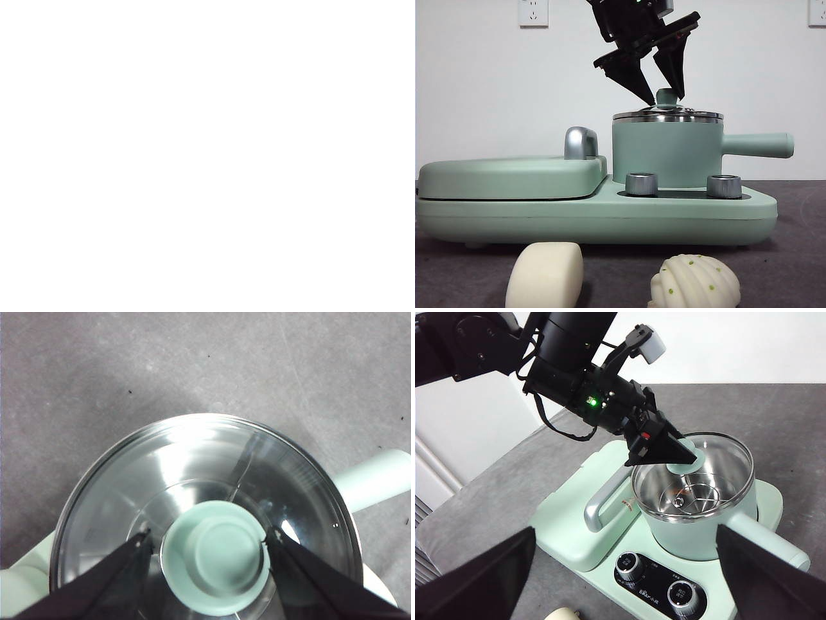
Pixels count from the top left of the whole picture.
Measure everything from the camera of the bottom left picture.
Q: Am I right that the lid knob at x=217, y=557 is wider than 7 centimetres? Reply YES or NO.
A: NO
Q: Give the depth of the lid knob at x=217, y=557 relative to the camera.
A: approx. 11.0 centimetres
